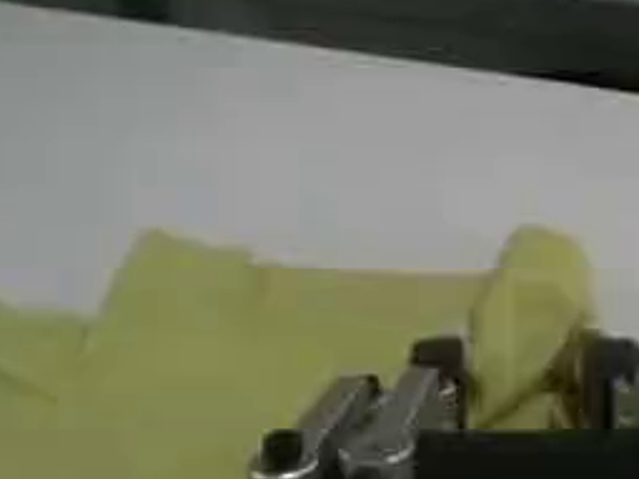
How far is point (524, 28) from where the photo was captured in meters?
1.13

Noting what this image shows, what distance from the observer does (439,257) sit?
0.868ft

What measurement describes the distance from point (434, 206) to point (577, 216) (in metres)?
0.05

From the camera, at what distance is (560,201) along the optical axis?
285mm

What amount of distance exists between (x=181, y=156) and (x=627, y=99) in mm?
191

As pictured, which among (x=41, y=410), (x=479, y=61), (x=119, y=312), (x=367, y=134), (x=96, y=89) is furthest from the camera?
(x=479, y=61)

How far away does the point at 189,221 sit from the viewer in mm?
293

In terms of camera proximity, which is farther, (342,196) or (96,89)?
(96,89)

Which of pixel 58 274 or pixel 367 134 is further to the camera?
pixel 367 134

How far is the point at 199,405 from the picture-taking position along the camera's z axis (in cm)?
22.2

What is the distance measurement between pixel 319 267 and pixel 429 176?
2.59 inches

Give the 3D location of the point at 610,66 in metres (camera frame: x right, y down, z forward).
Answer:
(0.405, -0.242, 1.105)

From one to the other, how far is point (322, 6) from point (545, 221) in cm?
103.8

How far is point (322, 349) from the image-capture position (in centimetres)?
23.5

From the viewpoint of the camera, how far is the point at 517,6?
1.12 meters

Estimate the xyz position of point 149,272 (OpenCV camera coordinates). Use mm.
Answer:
(-49, 9, 268)

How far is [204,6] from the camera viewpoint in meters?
1.34

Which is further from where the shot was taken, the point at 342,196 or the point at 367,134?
the point at 367,134

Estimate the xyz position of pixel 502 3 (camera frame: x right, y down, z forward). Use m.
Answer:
(0.255, -0.332, 1.132)

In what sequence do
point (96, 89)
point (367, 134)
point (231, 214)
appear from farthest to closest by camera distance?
point (96, 89) → point (367, 134) → point (231, 214)

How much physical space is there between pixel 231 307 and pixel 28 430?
0.06 meters

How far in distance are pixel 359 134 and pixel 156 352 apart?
0.14 metres

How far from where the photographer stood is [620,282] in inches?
9.65
